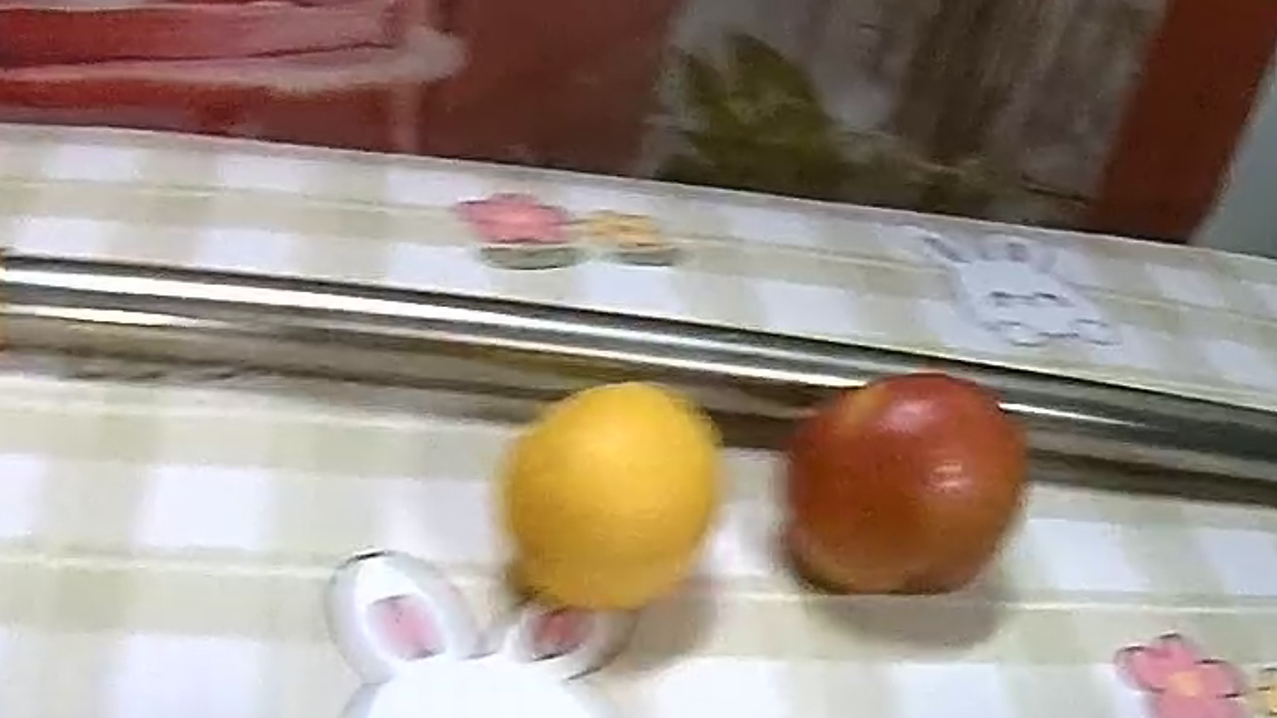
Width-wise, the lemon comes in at 0.053 meters.
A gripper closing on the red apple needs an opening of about 0.064 meters.
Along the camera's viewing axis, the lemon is 0.325 meters out.
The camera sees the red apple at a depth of 0.359 meters.
